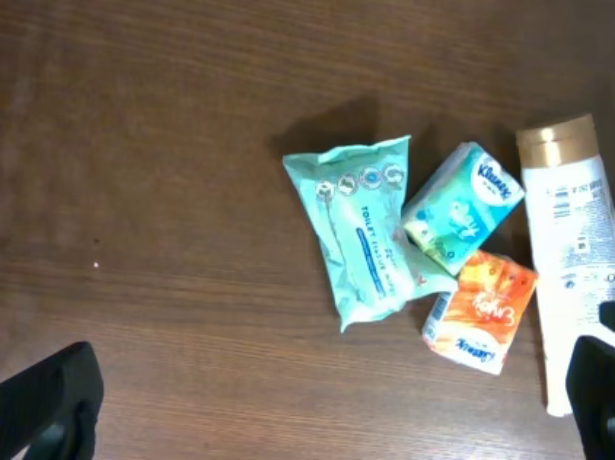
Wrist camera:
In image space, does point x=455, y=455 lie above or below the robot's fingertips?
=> below
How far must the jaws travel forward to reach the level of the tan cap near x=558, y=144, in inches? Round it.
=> 9 inches
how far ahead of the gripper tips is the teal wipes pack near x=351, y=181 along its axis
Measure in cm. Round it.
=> 20 centimeters
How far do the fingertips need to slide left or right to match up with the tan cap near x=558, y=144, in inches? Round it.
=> right: 6 inches
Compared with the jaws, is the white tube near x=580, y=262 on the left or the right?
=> right
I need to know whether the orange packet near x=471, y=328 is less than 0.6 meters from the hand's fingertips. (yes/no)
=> yes
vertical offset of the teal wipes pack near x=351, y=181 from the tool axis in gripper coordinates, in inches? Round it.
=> down: 2 inches
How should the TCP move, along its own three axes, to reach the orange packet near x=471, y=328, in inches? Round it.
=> right: 4 inches / down: 6 inches / forward: 7 inches
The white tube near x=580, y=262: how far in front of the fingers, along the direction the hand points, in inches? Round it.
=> 8 inches
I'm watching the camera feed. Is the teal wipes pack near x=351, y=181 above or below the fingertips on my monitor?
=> above
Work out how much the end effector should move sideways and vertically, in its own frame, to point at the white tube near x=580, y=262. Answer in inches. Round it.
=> right: 6 inches / down: 4 inches
